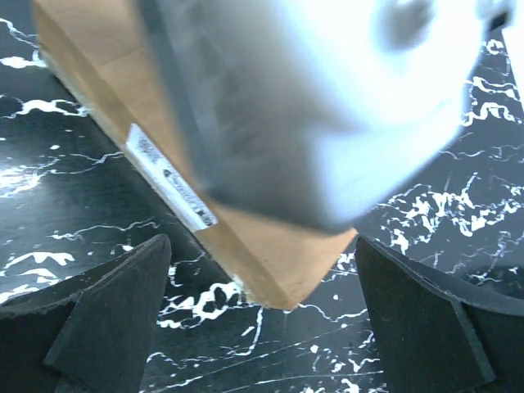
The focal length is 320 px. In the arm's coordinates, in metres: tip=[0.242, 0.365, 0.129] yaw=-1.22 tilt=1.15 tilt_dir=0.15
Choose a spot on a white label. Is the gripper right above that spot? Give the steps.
White label: at (193, 213)
Spot straight below the gripper: (202, 257)
Error right in the picture ≈ -0.016 m
Error up in the picture ≈ 0.025 m
Picture right, in the arm's axes = (cos(yaw), sin(yaw)) = (cos(-1.22), sin(-1.22)) = (0.344, -0.939)
Picture up, in the arm's axes = (-sin(yaw), cos(yaw)) = (0.939, 0.344)
Move = error right × picture right + error up × picture up = -0.016 × (0.344, -0.939) + 0.025 × (0.939, 0.344) = (0.018, 0.024) m
Goal = tip + move = (0.242, 0.365) + (0.018, 0.024) = (0.260, 0.389) m
Distance to move = √(0.018² + 0.024²) = 0.030 m
Lined up (within 0.02 m)? 0.030 ≥ 0.02, so no
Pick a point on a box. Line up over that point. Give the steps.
Box: at (93, 47)
Spot straight below the gripper: (202, 257)
Error right in the picture ≈ -0.084 m
Error up in the picture ≈ 0.108 m
Picture right, in the arm's axes = (cos(yaw), sin(yaw)) = (cos(-1.22), sin(-1.22)) = (0.344, -0.939)
Picture up, in the arm's axes = (-sin(yaw), cos(yaw)) = (0.939, 0.344)
Move = error right × picture right + error up × picture up = -0.084 × (0.344, -0.939) + 0.108 × (0.939, 0.344) = (0.073, 0.116) m
Goal = tip + move = (0.242, 0.365) + (0.073, 0.116) = (0.315, 0.481) m
Distance to move = √(0.073² + 0.116²) = 0.137 m
Lined up already (within 0.02 m)? 0.137 ≥ 0.02, so no
